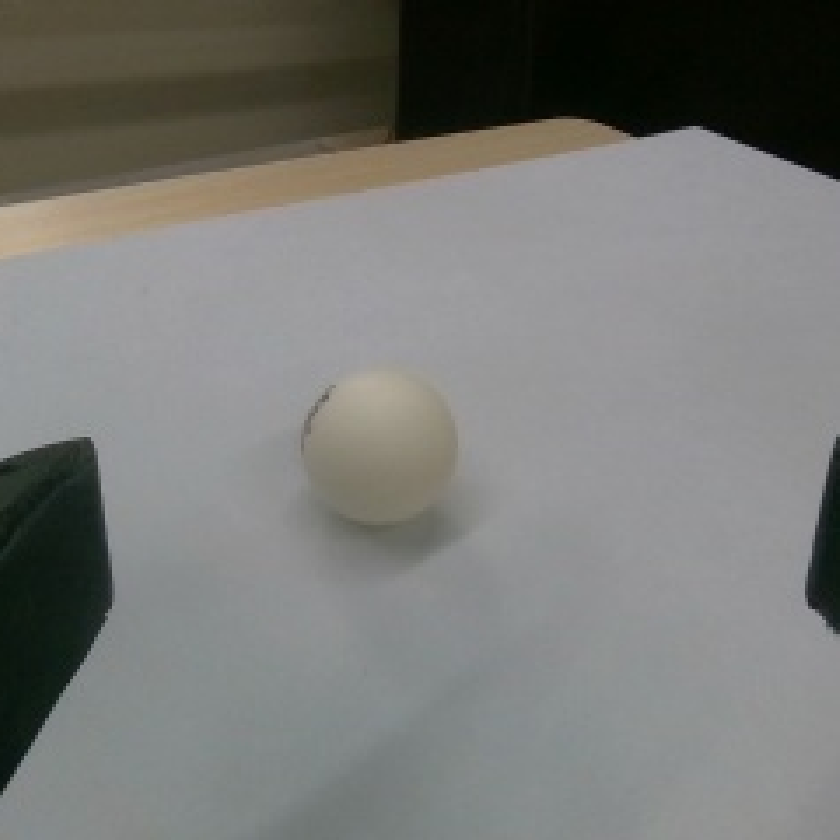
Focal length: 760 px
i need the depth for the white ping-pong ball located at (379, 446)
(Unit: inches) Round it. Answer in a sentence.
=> Relative to the camera, the white ping-pong ball located at (379, 446) sits at a depth of 7 in.
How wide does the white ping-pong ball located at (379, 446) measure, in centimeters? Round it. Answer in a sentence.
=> The true width of the white ping-pong ball located at (379, 446) is 4 cm.
